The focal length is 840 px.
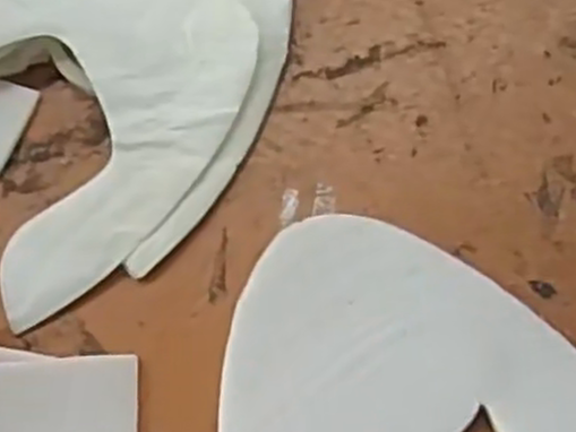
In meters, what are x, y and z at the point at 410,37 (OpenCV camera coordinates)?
(0.066, -0.096, 0.442)

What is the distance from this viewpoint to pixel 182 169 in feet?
1.359

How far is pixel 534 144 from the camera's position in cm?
40.9

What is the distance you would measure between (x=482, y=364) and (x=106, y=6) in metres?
0.269

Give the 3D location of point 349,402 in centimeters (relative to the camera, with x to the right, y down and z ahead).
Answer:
(2.6, 7.8, 36.3)

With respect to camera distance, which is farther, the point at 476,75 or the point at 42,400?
the point at 476,75

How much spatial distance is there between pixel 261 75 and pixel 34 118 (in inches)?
4.88

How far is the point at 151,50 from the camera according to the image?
441 mm

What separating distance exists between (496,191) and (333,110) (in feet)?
0.305

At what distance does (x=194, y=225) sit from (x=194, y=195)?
15 mm

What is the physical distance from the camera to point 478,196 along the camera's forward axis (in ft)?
1.324

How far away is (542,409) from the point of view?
0.351 meters

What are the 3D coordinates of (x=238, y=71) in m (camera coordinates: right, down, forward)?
(-0.026, -0.075, 0.432)

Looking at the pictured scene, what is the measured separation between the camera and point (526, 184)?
40.1cm

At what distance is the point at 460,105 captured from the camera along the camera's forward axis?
423mm

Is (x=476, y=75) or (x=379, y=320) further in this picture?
(x=476, y=75)

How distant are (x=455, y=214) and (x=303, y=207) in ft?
0.241

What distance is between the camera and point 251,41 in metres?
0.435

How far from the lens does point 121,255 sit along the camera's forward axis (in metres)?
0.407

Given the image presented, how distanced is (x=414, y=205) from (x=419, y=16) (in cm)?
11.2

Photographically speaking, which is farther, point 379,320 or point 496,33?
point 496,33
